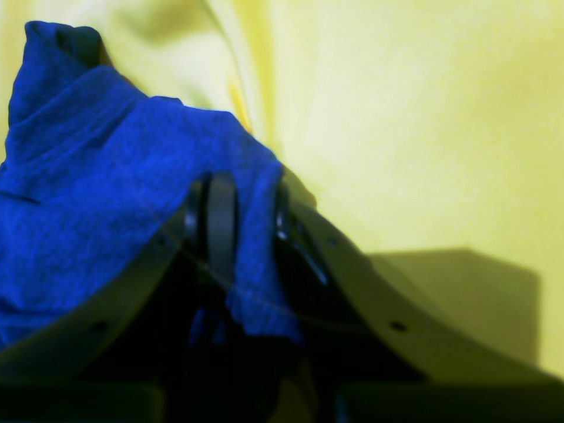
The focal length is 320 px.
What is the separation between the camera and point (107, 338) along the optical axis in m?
0.053

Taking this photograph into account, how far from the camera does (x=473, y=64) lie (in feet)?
0.325

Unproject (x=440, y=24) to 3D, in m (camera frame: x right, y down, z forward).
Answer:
(0.050, -0.058, 0.103)

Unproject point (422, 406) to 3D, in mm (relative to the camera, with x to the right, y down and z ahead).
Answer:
(16, 23, 38)

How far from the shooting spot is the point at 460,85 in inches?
3.96

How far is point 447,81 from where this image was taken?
0.102m

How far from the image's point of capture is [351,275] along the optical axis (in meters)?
0.074

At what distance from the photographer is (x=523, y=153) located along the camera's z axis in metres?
0.094

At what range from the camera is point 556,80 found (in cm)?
9.0

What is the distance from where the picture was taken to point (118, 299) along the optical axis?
2.50 inches

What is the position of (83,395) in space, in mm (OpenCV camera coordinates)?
(-23, 21, 36)

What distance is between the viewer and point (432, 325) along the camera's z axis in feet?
0.199
